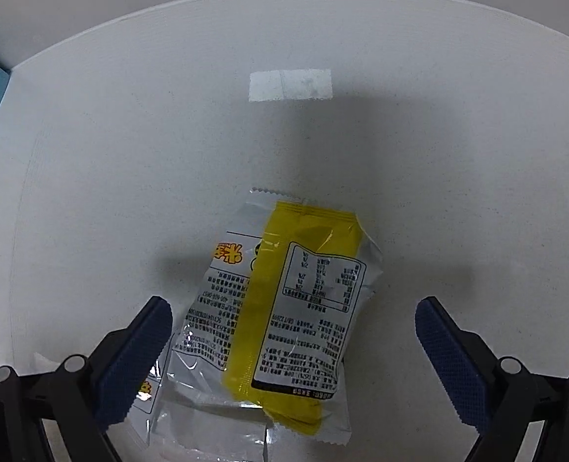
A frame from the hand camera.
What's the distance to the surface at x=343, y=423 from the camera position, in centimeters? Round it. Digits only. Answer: 11
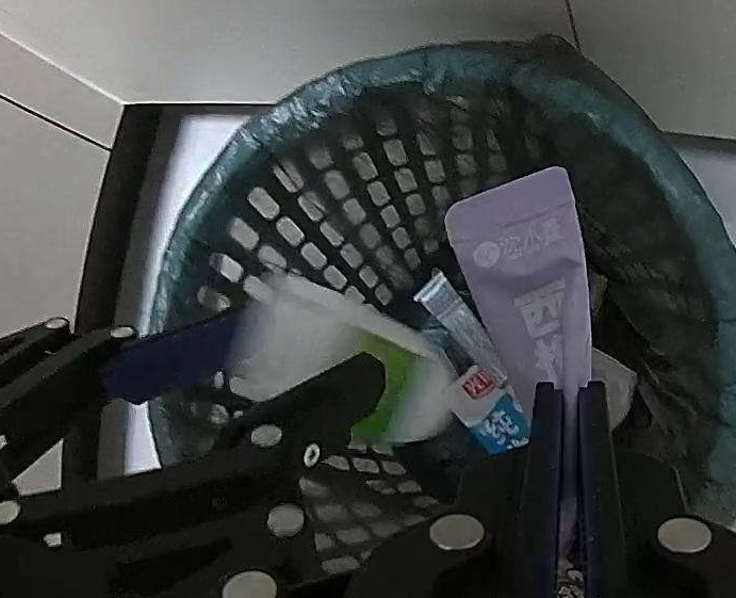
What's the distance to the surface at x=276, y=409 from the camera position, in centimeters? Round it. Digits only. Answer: 16
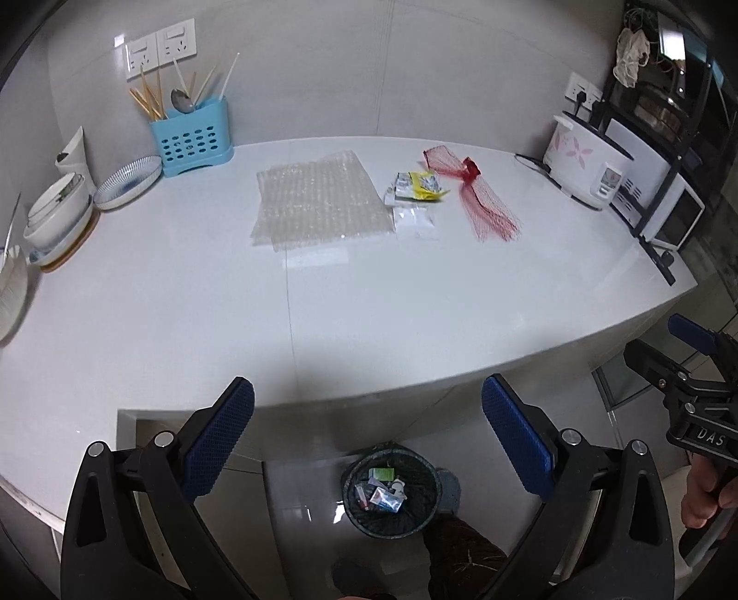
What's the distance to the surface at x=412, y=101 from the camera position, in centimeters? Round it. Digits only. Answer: 51
